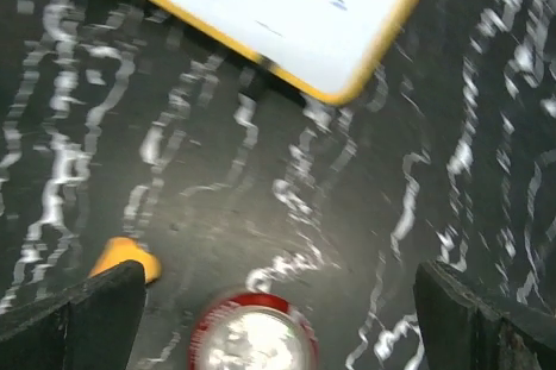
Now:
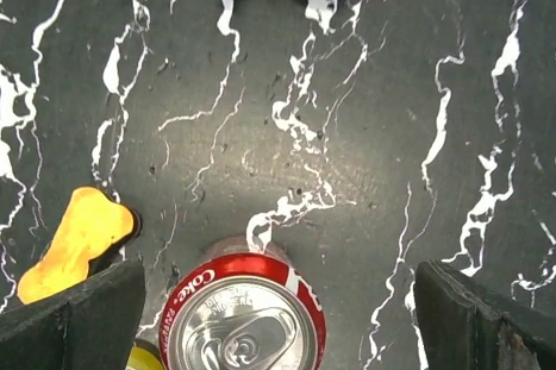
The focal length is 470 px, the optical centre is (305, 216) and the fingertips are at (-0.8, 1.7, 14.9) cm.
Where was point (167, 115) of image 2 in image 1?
[191, 185]
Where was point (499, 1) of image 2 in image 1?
[454, 116]
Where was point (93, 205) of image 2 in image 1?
[124, 250]
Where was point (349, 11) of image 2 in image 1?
[343, 117]
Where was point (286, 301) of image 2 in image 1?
[291, 328]
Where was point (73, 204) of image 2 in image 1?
[107, 249]
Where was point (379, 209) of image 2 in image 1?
[356, 272]
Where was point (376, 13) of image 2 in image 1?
[362, 119]
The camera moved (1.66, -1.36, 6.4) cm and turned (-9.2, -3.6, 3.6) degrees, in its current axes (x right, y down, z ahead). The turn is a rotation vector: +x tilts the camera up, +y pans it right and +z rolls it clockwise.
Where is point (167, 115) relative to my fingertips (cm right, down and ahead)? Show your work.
Same point in image 1: (191, 185)
Lens distortion: small
Without the rotation = (191, 185) rotated by (9.2, 3.6, -3.6) degrees = (216, 115)
Shift in x = 216 - 167 = 49 px
Pixels from centre = 216 - 305 = -89 px
Depth = (focal length * move right - pixels from centre * move ahead) / shift = (470 * 1.66 - (-89) * 6.4) / 49 = (780.2 - (-569.6)) / 49 = 1349.8 / 49 = 27.5 cm
Right of the camera = (x - centre x) * depth / focal length = (167 - 305) * 27.5 / 470 = -8.1 cm
Down from the camera = (y - centre y) * depth / focal length = (115 - 216) * 27.5 / 470 = -5.9 cm
From the fingertips = (right, down, depth) - fingertips = (-8.1, -5.9, 27.5) - (-0.8, 1.7, 14.9) = (-7.3, -7.6, 12.6) cm
If I closed now, would that point be between the fingertips? no
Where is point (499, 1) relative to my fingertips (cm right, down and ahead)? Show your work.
Same point in image 1: (454, 116)
Lens distortion: small, but there's too little parallax to triangulate reliably
Estimated depth ≈ 29.4 cm
Right of the camera ≈ 12.3 cm
Down from the camera ≈ -13.6 cm
From the fingertips = (right, down, depth) - fingertips = (12.3, -13.6, 29.4) - (-0.8, 1.7, 14.9) = (13.1, -15.3, 14.5) cm
If I closed now, would that point be between the fingertips? no
